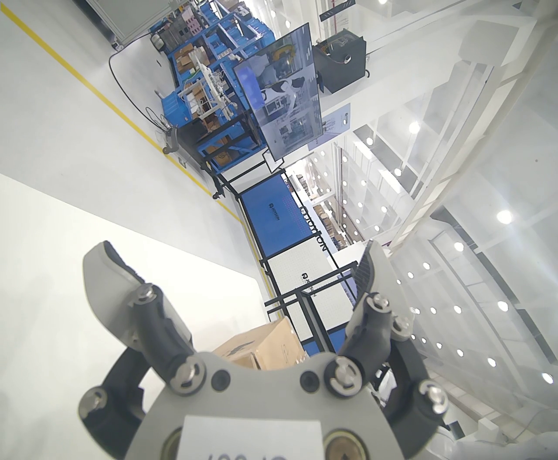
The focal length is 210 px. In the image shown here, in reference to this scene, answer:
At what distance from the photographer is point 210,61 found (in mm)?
3440

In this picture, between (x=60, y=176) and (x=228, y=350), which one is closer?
(x=228, y=350)

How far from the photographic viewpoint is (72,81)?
135.2cm

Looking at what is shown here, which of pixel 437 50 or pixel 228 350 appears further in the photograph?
pixel 437 50

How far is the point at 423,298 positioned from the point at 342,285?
4166mm

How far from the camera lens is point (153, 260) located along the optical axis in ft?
1.404

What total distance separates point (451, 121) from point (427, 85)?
2.509 ft

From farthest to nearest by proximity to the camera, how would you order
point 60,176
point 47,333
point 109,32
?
1. point 109,32
2. point 60,176
3. point 47,333

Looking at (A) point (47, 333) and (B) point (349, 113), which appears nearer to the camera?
(A) point (47, 333)

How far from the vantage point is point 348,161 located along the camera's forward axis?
5251 mm

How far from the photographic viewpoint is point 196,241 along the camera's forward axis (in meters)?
2.015

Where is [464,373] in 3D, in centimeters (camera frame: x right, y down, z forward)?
(486.9, 341.7, 466.3)

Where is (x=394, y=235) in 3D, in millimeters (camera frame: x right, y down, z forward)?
(3182, 27, 5110)

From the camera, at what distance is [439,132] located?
3.633m

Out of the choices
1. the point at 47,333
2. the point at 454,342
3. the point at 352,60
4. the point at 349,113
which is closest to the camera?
the point at 47,333

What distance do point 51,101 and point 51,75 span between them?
0.833 feet

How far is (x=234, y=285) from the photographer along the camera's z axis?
2.420ft

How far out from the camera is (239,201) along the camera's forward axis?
4.141 meters

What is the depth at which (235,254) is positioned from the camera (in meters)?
2.784

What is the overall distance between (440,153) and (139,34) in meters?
4.985

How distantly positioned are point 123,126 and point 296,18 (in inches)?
160.38

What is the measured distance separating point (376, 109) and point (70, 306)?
14.263 feet

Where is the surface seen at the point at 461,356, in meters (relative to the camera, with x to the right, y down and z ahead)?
(4.772, 2.987, 4.710)
